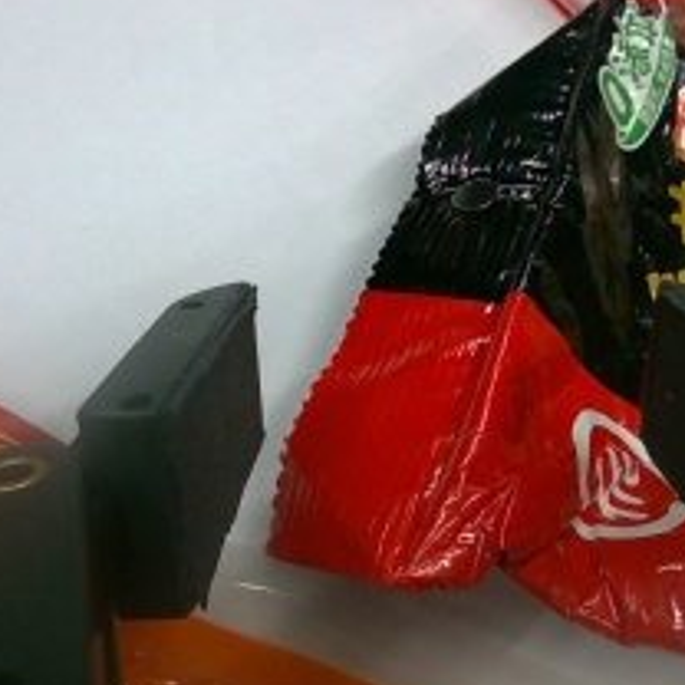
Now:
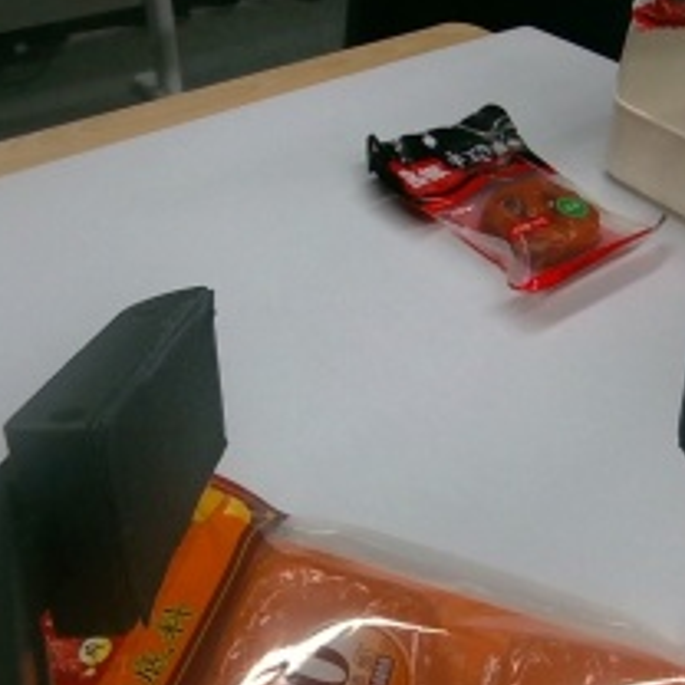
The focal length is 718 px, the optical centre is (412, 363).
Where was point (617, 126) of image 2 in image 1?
out of view
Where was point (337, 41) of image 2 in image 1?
out of view
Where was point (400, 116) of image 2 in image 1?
out of view
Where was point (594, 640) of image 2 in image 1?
out of view
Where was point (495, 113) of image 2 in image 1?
out of view
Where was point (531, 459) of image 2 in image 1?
hidden
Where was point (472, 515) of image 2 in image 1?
hidden
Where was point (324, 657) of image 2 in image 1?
out of view
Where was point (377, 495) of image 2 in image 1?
hidden
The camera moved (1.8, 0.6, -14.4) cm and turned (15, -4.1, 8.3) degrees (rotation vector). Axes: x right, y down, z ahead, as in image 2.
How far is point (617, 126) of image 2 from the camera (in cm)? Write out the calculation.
In image 1: out of view, so can't triangulate
Depth ≈ 41.9 cm
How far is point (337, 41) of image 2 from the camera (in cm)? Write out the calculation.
In image 1: out of view, so can't triangulate
Depth ≈ 227.9 cm
